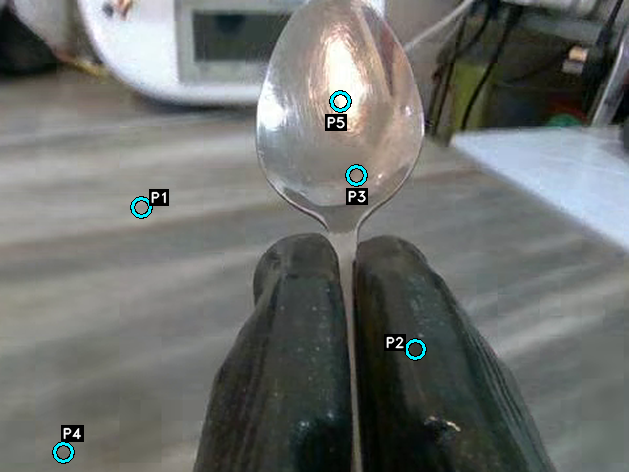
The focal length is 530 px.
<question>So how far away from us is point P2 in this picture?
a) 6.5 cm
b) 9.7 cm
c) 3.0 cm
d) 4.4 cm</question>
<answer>a)</answer>
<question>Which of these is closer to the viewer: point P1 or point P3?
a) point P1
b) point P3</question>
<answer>b)</answer>
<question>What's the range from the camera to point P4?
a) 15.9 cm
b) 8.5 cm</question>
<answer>a)</answer>
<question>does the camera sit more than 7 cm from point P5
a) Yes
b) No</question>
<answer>a)</answer>
